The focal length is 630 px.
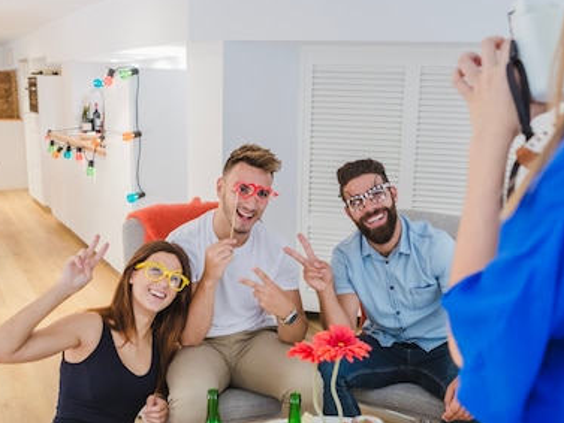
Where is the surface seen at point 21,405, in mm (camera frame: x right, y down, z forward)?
(-1222, 915, 2965)

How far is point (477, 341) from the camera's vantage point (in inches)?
23.1

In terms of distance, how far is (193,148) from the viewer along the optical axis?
396cm

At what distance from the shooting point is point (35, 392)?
10.1ft

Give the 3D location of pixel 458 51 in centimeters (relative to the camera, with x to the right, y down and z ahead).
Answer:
(98, -89, 349)

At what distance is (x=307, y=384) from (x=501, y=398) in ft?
5.36

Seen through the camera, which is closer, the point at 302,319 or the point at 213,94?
the point at 302,319

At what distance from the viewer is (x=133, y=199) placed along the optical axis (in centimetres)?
423

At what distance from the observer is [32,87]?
791cm

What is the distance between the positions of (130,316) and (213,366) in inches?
16.1

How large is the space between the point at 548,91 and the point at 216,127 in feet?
10.4

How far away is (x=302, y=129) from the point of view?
3.85 m

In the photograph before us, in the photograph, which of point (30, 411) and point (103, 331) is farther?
point (30, 411)

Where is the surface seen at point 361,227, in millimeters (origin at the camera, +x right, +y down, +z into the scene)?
(304, 64, 2388)

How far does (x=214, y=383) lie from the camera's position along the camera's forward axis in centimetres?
214

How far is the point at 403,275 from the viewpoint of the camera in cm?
238

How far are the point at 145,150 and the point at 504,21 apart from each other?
2.39 m

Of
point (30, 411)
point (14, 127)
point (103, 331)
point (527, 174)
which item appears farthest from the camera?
point (14, 127)

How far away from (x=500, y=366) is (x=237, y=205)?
1833 millimetres

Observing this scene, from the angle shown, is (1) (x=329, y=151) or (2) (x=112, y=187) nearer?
(1) (x=329, y=151)

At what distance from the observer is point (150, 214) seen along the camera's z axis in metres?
2.83

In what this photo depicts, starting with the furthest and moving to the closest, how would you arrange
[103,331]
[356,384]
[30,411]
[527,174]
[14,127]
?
[14,127], [30,411], [356,384], [103,331], [527,174]

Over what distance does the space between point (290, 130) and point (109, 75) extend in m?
1.53
